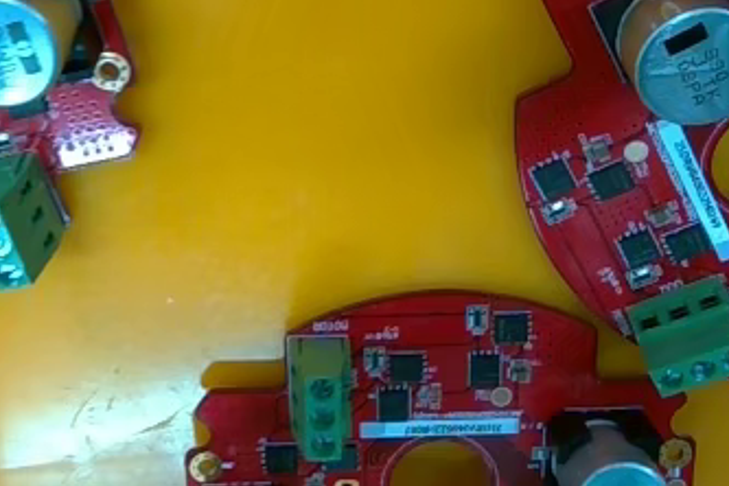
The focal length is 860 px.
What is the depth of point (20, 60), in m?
0.107
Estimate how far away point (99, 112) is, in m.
0.131
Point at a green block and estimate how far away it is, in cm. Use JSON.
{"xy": [701, 331], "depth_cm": 13.6}
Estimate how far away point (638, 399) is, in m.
0.152
